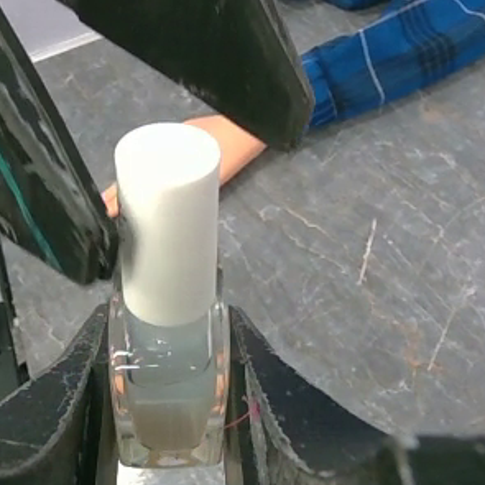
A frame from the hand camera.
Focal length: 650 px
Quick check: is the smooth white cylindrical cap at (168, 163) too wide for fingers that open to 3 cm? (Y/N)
N
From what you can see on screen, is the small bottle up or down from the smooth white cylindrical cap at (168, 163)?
down
